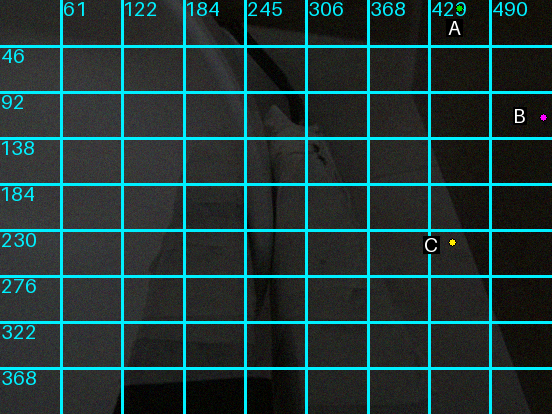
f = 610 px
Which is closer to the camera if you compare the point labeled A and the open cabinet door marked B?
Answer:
the open cabinet door marked B
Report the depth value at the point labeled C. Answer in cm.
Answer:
approximately 127.8 centimeters
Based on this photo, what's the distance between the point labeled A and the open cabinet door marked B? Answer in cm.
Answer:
approximately 36.5 centimeters
